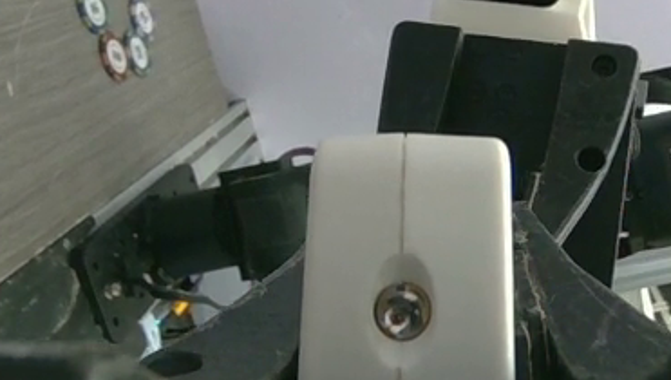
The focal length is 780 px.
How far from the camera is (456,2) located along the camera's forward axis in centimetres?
26.8

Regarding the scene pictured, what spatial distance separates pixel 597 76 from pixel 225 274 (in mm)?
544

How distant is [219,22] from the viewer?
87.3cm

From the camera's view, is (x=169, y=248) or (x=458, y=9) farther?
(x=169, y=248)

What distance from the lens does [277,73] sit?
0.89m

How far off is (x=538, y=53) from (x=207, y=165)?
555 mm

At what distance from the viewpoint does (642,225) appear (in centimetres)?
30.3

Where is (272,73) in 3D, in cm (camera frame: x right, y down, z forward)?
(-6.8, -13.2, 88.6)

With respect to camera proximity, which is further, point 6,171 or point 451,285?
point 6,171

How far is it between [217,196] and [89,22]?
163mm

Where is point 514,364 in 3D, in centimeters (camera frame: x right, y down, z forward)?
(1.9, 1.8, 8.2)

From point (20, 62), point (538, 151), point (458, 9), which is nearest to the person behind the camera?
point (538, 151)

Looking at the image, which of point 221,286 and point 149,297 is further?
point 221,286

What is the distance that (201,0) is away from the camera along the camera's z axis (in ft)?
2.85

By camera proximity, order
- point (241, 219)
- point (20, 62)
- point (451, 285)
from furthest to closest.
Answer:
point (241, 219) > point (20, 62) > point (451, 285)

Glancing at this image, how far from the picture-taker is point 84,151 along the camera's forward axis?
57.1 cm

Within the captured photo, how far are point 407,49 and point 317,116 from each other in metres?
0.65

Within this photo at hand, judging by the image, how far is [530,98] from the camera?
244 mm

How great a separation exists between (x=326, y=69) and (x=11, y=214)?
45.3 cm

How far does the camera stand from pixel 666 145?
11.69 inches

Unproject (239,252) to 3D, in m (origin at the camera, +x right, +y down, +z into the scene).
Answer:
(-0.067, 0.044, 0.589)

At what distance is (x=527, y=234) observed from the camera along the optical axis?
4.78 inches
